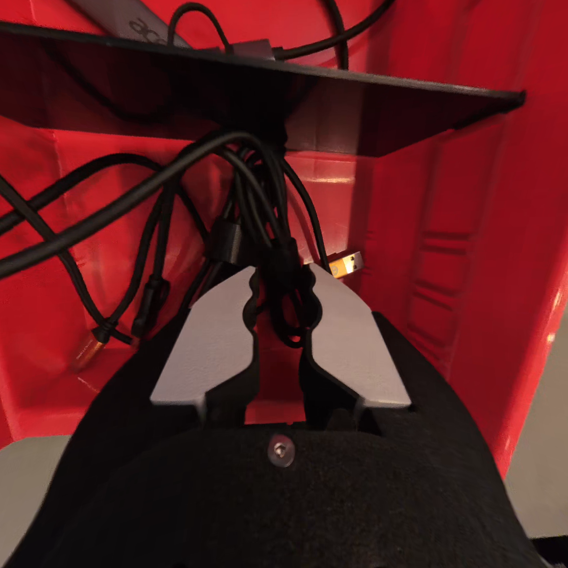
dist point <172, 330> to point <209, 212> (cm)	8.7
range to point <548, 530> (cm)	27.0
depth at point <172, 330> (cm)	8.4
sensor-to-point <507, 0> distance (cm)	7.9
